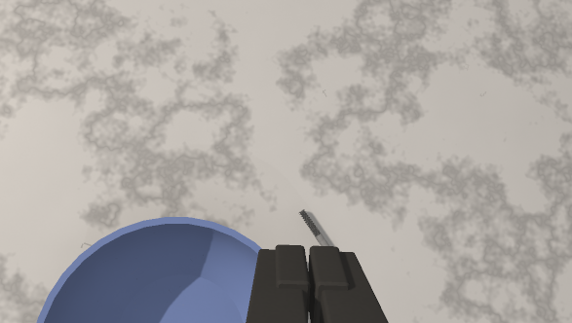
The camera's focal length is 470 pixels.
Along the camera's viewing axis, the bowl at (143,304) is 0.233 meters out.
As the crow flies, the bowl at (143,304) to the bolt at (314,229) is 0.094 meters.
Seen from the camera, the surface at (196,251) lies at a depth of 0.231 meters.
The distance from the camera to the bolt at (314,229) comes out to 0.249 meters.
Of the surface at (64,168) and the surface at (62,319), the more distant from the viewpoint is the surface at (64,168).
